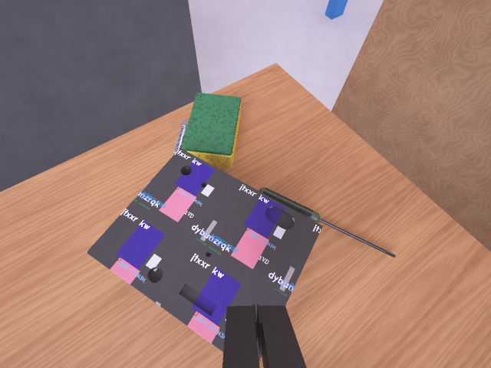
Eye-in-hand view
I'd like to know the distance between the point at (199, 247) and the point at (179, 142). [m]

approximately 0.158 m

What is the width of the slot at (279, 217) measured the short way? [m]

approximately 0.015 m

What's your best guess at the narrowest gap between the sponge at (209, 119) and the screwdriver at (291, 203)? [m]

approximately 0.045 m

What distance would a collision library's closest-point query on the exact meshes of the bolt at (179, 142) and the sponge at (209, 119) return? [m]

approximately 0.005 m

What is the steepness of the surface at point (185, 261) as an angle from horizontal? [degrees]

approximately 0°

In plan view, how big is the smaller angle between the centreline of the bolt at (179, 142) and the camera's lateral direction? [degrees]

approximately 81°

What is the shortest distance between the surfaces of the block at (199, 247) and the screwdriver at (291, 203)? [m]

approximately 0.021 m

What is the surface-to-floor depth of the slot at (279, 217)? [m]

approximately 0.005 m

